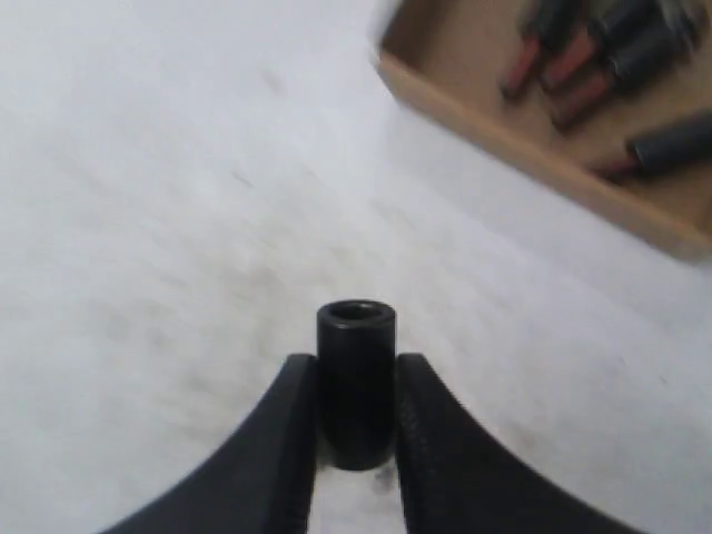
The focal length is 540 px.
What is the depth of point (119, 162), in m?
0.379
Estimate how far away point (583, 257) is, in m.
0.278
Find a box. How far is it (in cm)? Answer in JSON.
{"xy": [533, 156], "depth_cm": 27.4}
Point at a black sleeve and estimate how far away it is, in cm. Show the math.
Pixel: (356, 384)
Edge pixels: (356, 299), (356, 471)
Apparent size = 471 - 299 = 172 px
Physical size ≈ 3.5 cm
Depth = focal length · physical size / apparent size = 540 · 3.5 / 172 = 11.0 cm
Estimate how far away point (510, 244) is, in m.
0.291
